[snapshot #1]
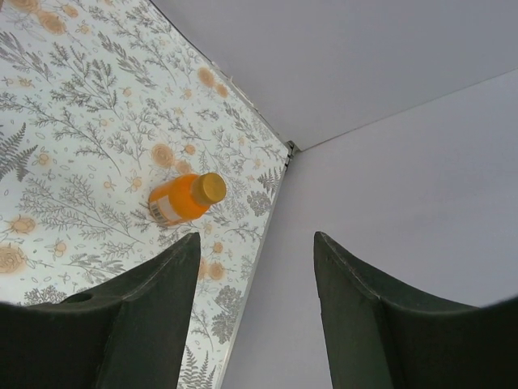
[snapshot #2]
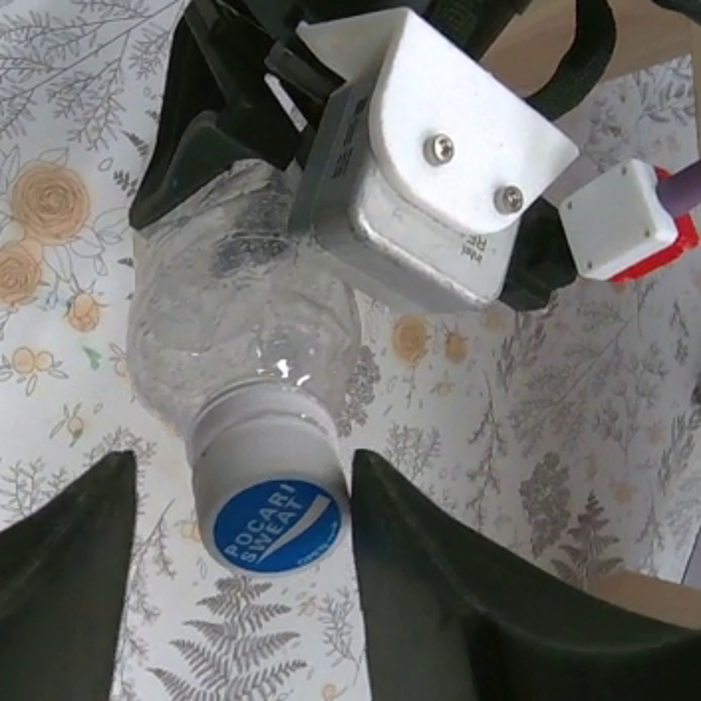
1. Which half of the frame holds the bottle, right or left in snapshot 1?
left
